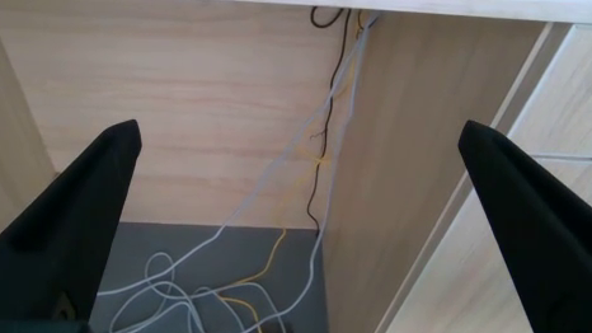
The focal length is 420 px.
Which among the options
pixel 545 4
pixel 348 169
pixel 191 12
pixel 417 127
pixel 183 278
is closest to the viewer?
pixel 545 4

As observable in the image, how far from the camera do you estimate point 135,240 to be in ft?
4.112

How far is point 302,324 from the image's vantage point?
1.136 metres

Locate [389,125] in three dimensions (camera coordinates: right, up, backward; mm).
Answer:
(154, 68, -697)

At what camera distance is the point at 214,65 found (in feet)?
2.919

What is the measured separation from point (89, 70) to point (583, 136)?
2.864 ft

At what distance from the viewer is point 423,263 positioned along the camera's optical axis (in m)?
0.551

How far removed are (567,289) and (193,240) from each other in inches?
48.92

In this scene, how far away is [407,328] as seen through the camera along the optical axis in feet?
2.249

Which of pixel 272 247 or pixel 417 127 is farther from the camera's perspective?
pixel 272 247

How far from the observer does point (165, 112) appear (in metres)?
0.978

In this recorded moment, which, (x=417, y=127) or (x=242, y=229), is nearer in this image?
(x=417, y=127)

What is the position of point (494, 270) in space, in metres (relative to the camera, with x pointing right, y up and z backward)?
(0.248, -0.128, -0.546)

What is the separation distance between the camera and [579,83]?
13.19 inches

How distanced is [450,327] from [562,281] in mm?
655

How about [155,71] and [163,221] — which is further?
[163,221]

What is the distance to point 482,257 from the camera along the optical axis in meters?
0.522

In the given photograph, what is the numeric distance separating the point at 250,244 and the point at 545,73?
1034mm

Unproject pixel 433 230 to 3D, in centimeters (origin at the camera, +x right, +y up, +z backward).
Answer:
(16.8, -7.7, -52.6)

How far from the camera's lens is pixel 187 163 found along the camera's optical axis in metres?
1.102

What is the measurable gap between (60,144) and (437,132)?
0.922m

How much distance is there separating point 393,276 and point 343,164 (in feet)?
1.267

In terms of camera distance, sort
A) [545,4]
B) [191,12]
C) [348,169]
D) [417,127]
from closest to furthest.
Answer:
[545,4] < [417,127] < [191,12] < [348,169]
